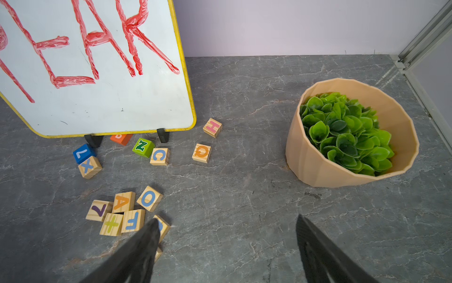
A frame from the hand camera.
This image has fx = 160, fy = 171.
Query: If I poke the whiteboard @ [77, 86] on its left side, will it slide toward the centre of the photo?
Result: yes
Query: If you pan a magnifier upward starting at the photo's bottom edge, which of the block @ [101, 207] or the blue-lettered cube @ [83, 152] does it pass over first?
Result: the block
